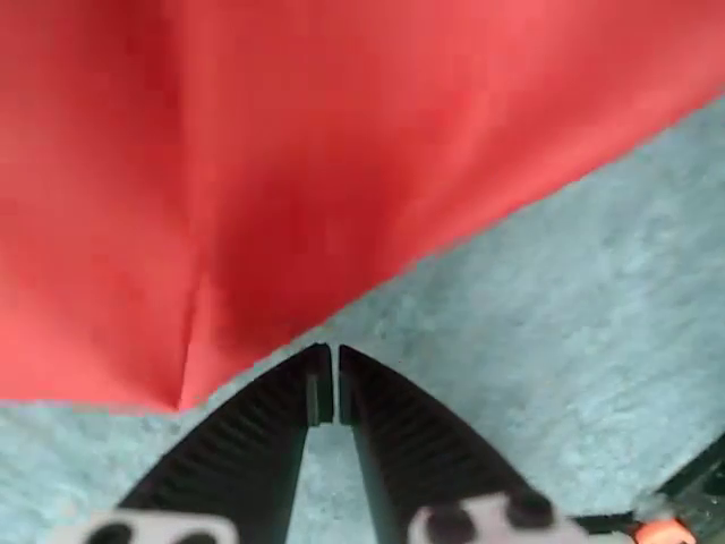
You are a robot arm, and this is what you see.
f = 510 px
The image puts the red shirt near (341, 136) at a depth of 11.5 centimetres.
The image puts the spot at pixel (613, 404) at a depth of 18.3 centimetres.
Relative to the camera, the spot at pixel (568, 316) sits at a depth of 15.5 centimetres.
